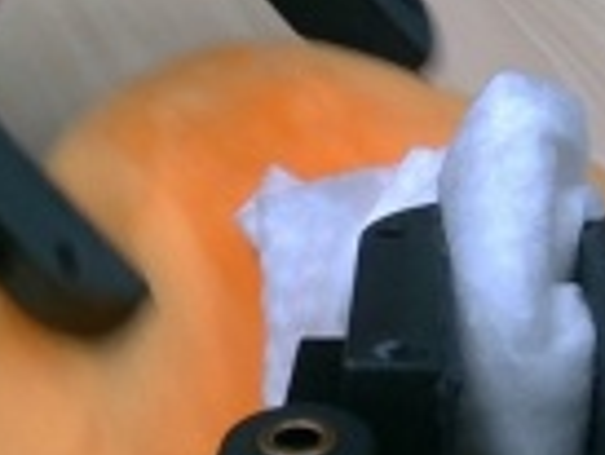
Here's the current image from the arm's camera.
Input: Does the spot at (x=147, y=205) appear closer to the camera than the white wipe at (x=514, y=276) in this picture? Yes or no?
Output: No.
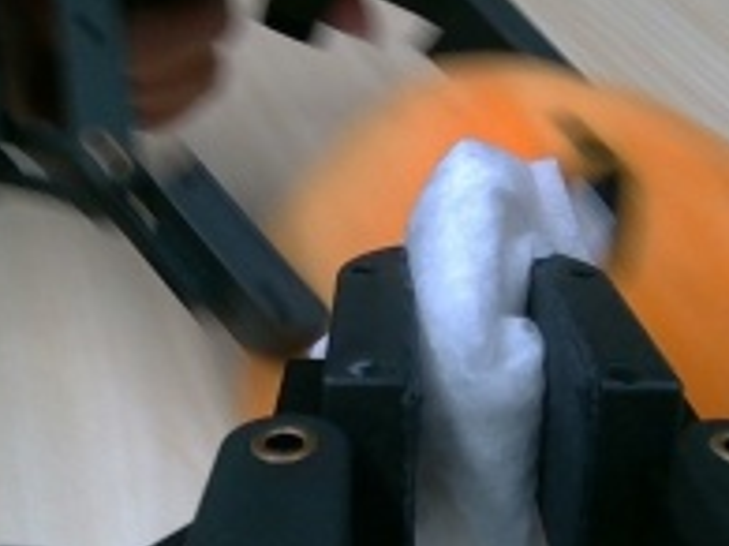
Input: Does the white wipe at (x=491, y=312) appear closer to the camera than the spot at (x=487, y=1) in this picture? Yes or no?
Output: Yes.
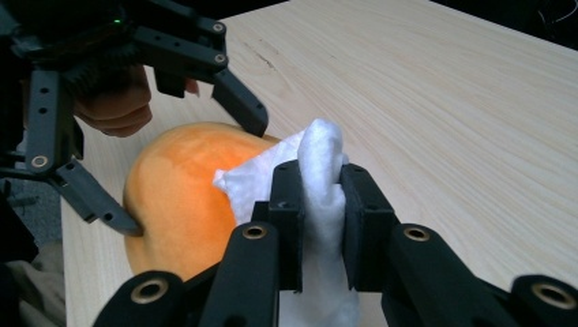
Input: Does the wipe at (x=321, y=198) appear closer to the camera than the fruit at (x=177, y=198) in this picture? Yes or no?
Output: Yes.
